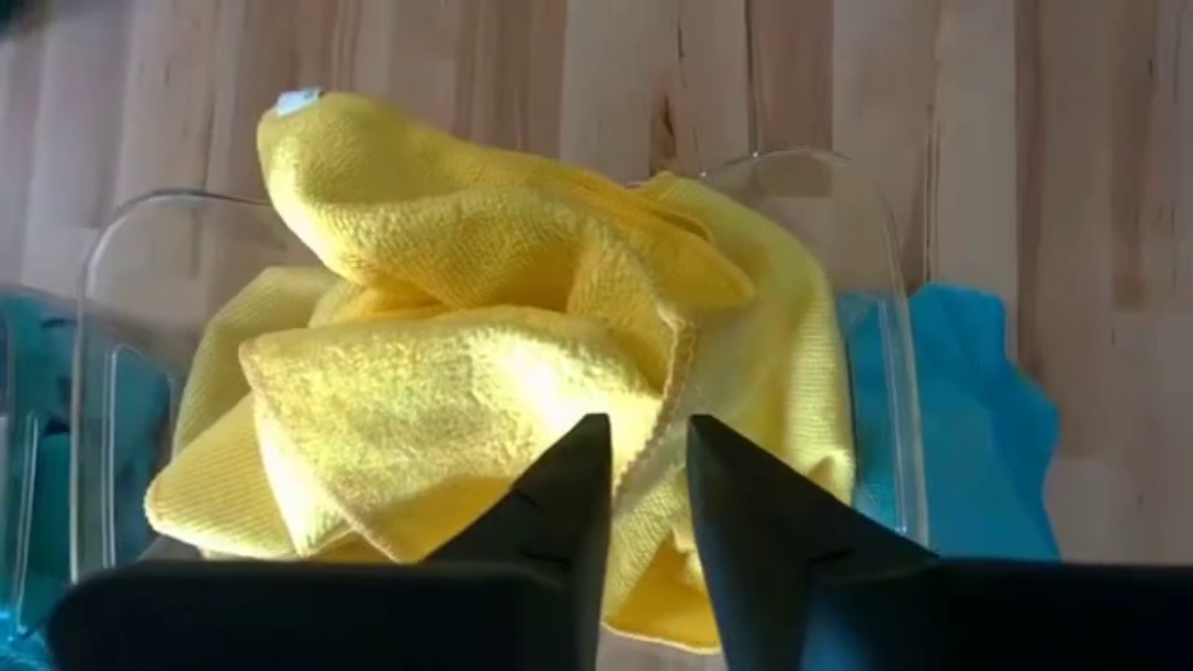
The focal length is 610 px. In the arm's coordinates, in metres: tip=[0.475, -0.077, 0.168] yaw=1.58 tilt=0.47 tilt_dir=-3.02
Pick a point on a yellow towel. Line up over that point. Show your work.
Yellow towel: at (532, 297)
Going straight down, the gripper lands at: (645, 424)
Error right in the image ~ -0.034 m
Error up in the image ~ 0.039 m
Image right, in the arm's axes = (cos(yaw), sin(yaw)) = (cos(1.58), sin(1.58)) = (-0.009, 1.000)
Image up, in the arm's axes = (-sin(yaw), cos(yaw)) = (-1.000, -0.009)
Move = error right * image right + error up * image up = -0.034 * (-0.009, 1.000) + 0.039 * (-1.000, -0.009) = (-0.039, -0.034) m
New position = tip + move = (0.475, -0.077) + (-0.039, -0.034) = (0.436, -0.111) m
Length of the move = sqrt((-0.039)**2 + (-0.034)**2) = 0.052 m
Lined up before moving (within 0.02 m)? 0.052 >= 0.02, so no
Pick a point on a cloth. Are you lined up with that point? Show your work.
Cloth: at (988, 412)
Going straight down, the gripper lands at: (645, 424)
Error right in the image ~ 0.144 m
Error up in the image ~ 0.005 m
Image right, in the arm's axes = (cos(yaw), sin(yaw)) = (cos(1.58), sin(1.58)) = (-0.009, 1.000)
Image up, in the arm's axes = (-sin(yaw), cos(yaw)) = (-1.000, -0.009)
Move = error right * image right + error up * image up = 0.144 * (-0.009, 1.000) + 0.005 * (-1.000, -0.009) = (-0.006, 0.144) m
New position = tip + move = (0.475, -0.077) + (-0.006, 0.144) = (0.469, 0.067) m
Length of the move = sqrt((-0.006)**2 + 0.144**2) = 0.144 m
Lined up (within 0.02 m)? 0.144 >= 0.02, so no
